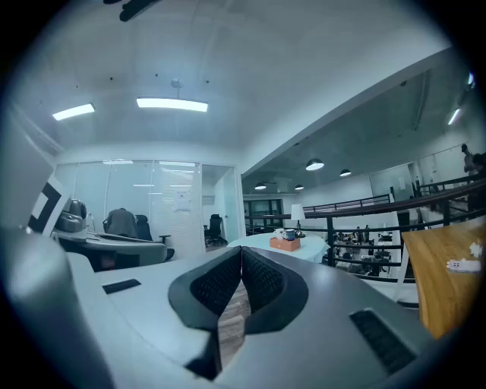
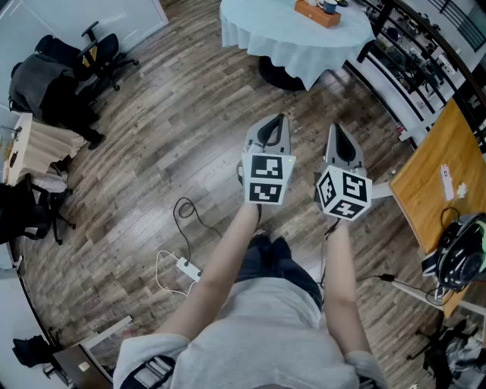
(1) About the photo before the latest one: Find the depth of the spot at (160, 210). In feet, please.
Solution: 6.7 feet
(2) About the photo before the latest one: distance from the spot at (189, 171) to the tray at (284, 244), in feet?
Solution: 7.9 feet
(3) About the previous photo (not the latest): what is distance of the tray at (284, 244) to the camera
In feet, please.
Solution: 2.8 feet
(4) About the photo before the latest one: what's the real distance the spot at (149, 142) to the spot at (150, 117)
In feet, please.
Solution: 2.1 feet
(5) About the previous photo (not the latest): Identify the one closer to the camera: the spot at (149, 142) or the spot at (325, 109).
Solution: the spot at (325, 109)
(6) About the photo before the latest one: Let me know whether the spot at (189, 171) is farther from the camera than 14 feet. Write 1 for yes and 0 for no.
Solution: 0
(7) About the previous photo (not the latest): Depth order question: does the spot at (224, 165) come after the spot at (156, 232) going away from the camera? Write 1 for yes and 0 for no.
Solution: 1
